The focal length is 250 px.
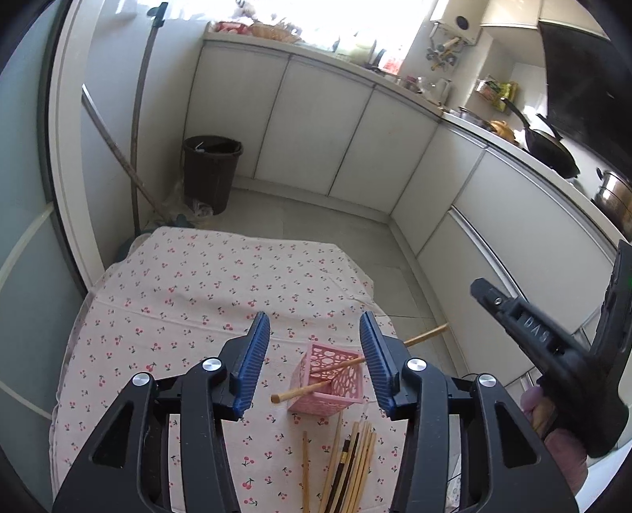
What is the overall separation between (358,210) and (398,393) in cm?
137.8

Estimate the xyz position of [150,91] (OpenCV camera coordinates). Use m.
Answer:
(-0.517, -0.520, 0.505)

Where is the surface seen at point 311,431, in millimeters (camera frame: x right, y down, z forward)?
(-7, 258, 296)

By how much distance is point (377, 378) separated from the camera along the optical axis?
0.08 meters

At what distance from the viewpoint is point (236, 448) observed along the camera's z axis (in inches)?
9.54

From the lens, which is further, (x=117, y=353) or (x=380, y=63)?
(x=380, y=63)

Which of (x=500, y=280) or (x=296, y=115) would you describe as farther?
(x=296, y=115)

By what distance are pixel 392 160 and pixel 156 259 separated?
3.810 ft

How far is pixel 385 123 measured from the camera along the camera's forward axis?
1.04 metres

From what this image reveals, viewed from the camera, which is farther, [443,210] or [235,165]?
[443,210]

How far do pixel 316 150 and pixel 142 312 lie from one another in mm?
1033

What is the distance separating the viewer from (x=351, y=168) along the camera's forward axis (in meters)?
1.20

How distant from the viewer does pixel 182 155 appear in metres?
1.01

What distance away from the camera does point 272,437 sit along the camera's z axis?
10.74 inches

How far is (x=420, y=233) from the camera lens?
1131 millimetres

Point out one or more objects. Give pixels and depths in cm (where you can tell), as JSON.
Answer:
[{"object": "cherry-print tablecloth", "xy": [189, 293], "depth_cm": 39.8}, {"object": "pink perforated plastic holder", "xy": [330, 380]}]

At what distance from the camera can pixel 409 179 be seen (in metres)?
1.27

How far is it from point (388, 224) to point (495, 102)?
1.16 m
